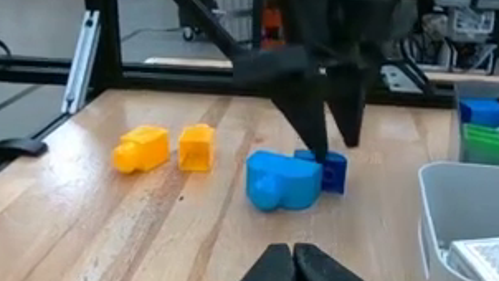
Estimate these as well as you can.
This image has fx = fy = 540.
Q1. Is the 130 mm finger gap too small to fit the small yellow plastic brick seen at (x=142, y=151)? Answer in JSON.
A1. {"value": false}

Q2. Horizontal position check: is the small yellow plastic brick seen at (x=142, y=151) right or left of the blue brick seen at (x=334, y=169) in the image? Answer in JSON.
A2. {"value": "left"}

